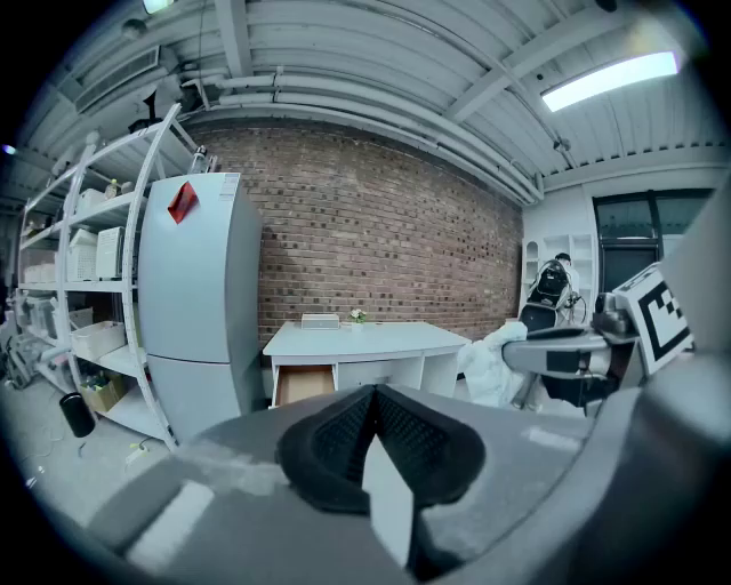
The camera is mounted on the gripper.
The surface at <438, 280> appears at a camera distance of 1.6 m.
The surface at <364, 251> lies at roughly 1.3 m from the camera.
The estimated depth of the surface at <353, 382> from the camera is 1.3 m.
